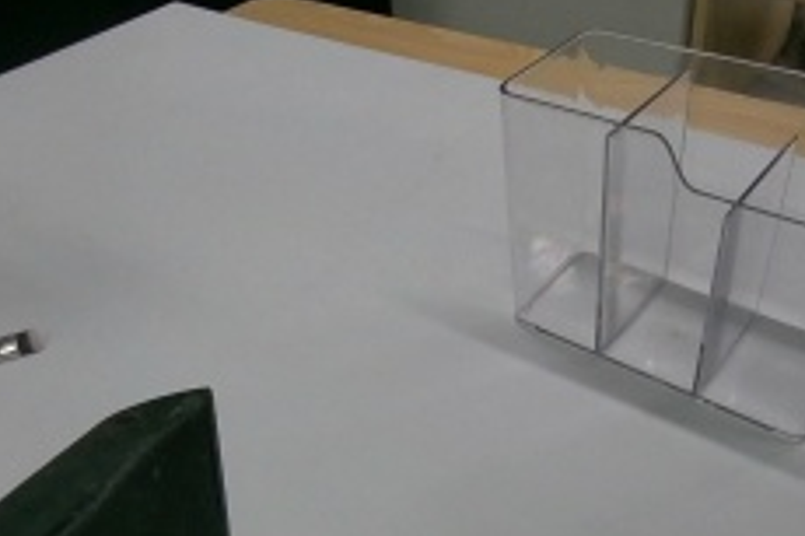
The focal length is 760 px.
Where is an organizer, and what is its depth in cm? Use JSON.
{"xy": [715, 173], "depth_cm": 28.2}
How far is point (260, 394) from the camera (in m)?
0.298
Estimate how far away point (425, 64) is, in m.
0.514
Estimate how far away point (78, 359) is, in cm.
31.9
